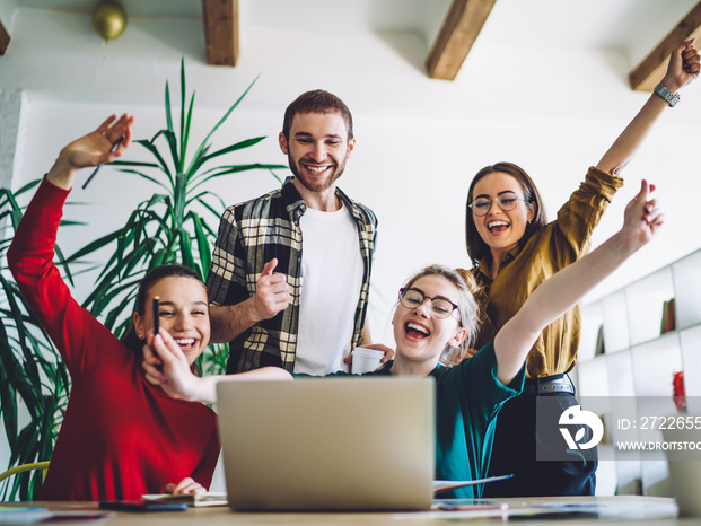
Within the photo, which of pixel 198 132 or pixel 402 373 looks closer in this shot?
pixel 402 373

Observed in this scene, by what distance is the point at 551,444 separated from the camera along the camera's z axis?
161 centimetres

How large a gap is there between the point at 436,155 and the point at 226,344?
2.21 m

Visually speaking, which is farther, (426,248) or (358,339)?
(426,248)

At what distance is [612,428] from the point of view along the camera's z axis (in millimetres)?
4775

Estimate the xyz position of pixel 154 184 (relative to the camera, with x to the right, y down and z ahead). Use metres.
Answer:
(-1.30, -0.52, 4.32)

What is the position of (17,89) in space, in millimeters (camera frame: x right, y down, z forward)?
(-2179, -1134, 4287)

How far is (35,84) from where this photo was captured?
4.27 m

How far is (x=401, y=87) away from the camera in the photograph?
4.59 m

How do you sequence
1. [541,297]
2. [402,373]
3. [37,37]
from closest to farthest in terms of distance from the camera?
1. [541,297]
2. [402,373]
3. [37,37]

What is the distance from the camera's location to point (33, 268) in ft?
4.81

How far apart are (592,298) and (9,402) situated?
404cm

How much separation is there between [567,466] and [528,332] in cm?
58

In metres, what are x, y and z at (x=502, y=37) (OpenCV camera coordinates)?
(1.11, -1.64, 4.73)

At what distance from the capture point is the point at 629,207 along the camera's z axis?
1.15m

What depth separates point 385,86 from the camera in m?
4.57

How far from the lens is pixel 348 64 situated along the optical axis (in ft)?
15.0

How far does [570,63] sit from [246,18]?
7.85 feet

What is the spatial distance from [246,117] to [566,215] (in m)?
3.17

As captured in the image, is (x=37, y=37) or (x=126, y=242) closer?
(x=126, y=242)

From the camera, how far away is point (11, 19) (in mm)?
4393

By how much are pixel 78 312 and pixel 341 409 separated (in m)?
1.04

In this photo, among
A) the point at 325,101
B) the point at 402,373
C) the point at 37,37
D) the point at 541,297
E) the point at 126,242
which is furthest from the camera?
the point at 37,37
